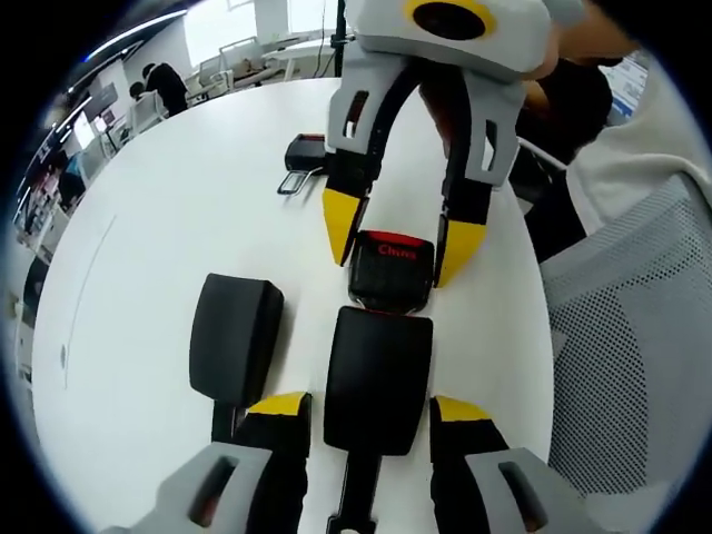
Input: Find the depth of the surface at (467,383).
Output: roughly 12.8 cm
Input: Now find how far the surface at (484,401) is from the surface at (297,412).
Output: roughly 11.3 cm
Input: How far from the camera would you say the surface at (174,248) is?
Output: roughly 16.4 cm
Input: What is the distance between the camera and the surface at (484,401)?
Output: roughly 12.3 cm
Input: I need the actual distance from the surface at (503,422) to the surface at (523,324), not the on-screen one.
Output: roughly 7.3 cm
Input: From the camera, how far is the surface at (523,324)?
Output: roughly 14.6 cm
